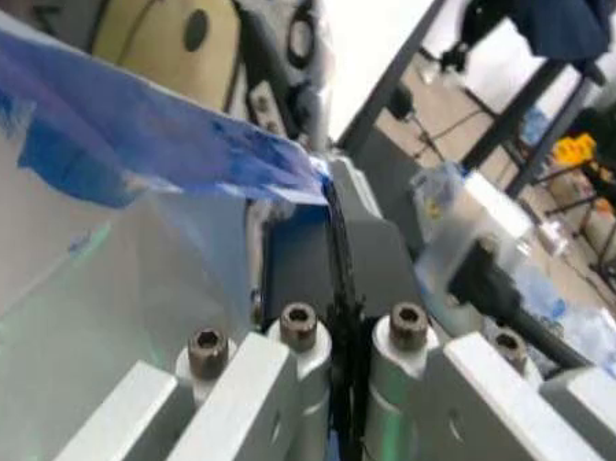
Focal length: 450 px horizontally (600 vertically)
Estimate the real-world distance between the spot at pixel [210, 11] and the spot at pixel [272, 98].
Around 4.7 cm
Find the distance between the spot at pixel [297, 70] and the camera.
Around 20.0 cm
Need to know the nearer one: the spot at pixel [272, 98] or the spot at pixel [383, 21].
The spot at pixel [272, 98]
